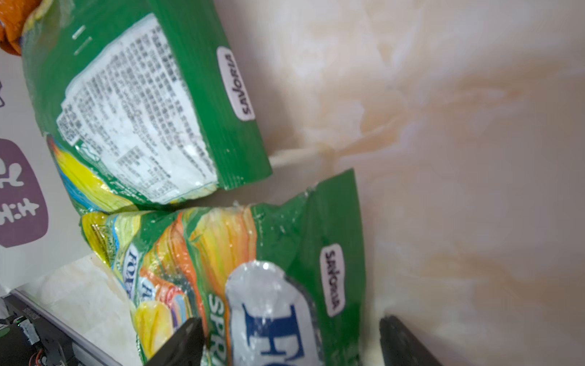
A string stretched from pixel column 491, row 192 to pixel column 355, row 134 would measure 4.3 centimetres.
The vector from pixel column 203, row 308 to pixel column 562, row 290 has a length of 11.9 centimetres.
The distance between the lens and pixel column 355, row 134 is 8.6 centimetres.
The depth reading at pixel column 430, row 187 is 7.9 centimetres.
